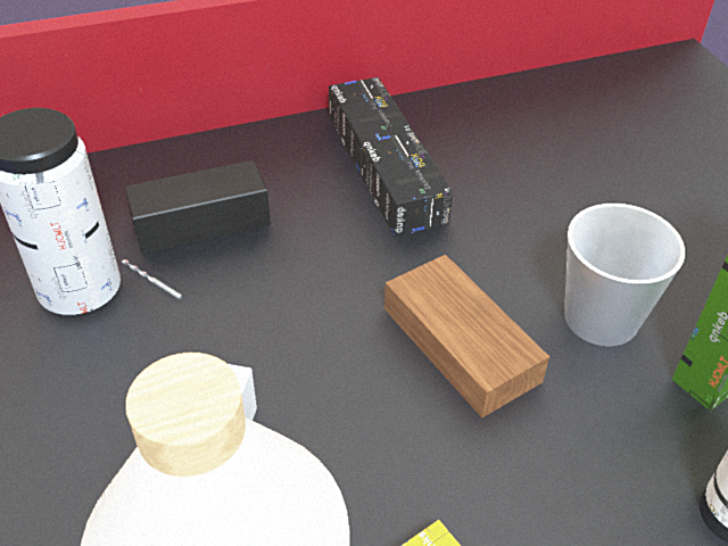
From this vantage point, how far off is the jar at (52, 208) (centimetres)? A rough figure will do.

58 cm

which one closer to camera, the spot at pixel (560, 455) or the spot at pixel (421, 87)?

the spot at pixel (560, 455)

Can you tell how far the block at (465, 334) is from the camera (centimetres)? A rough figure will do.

61 cm

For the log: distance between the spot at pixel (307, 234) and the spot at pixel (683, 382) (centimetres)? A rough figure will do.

33 cm

